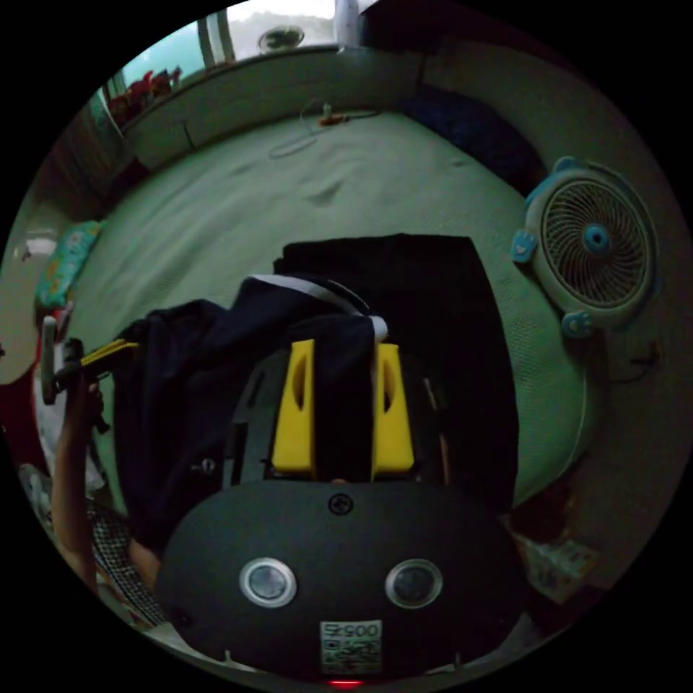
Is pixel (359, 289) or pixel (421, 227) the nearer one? Pixel (359, 289).
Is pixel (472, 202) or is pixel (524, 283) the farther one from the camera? Pixel (472, 202).
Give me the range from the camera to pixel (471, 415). 20.3 centimetres.
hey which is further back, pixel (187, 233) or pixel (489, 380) Pixel (187, 233).
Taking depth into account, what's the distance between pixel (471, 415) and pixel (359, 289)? 20.3 centimetres.
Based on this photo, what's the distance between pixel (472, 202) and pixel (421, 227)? 21.1 centimetres.
